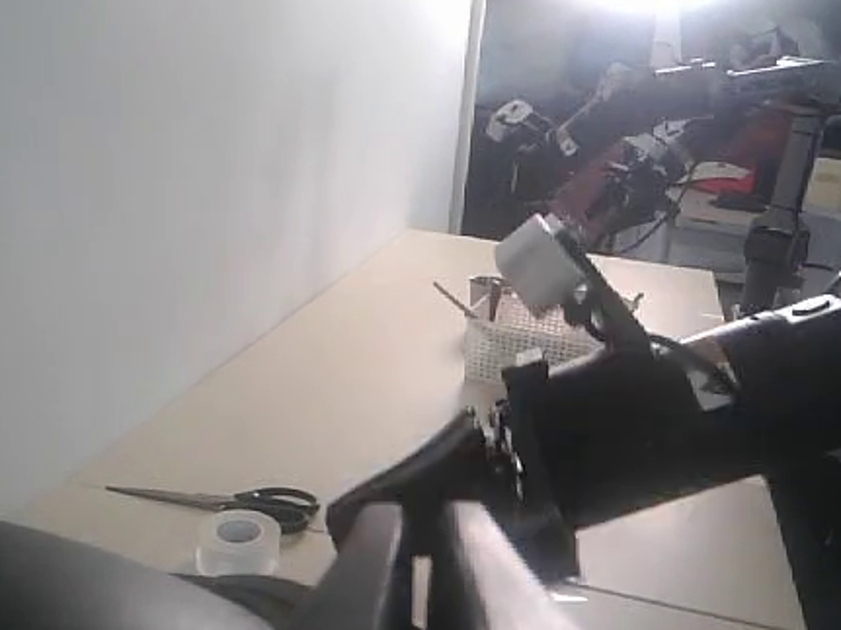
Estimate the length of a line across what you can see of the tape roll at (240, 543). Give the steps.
Physical size ≈ 6.2 cm
Edge pixels: (200, 544), (280, 544)
Size in the image = 280 - 200 = 80 px
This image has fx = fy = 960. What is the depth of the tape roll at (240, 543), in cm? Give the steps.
Distance from the camera = focal length × physical size / size in the image = 960 × 6.2 / 80 = 74.4 cm
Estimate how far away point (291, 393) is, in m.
1.12
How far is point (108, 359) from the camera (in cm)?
90.8
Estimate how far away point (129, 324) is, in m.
0.93
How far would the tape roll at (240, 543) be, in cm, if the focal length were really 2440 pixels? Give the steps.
Distance from the camera = focal length × physical size / size in the image = 2440 × 6.2 / 80 = 189.1 cm
